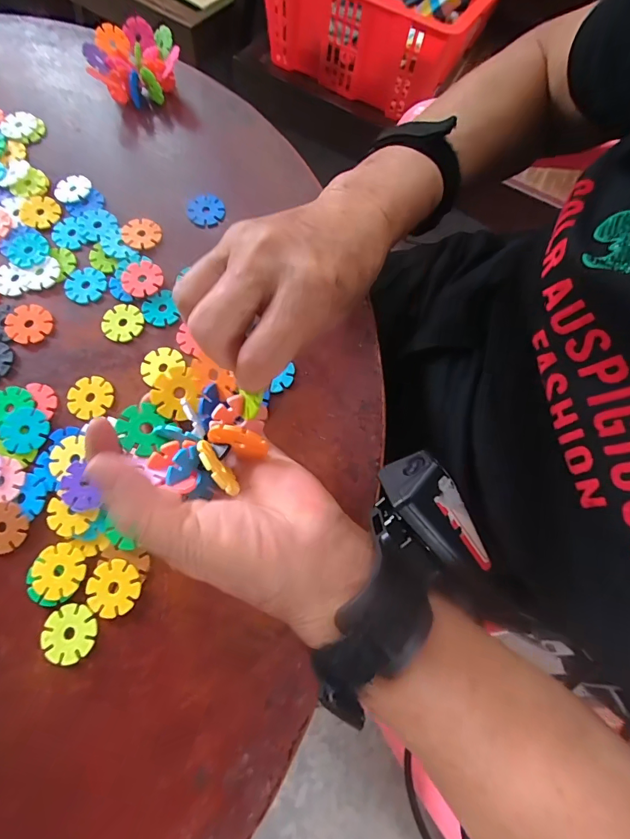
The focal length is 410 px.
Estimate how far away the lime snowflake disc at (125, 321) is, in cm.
31.6
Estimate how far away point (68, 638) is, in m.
0.244
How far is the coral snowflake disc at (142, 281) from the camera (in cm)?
32.5
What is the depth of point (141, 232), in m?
0.340
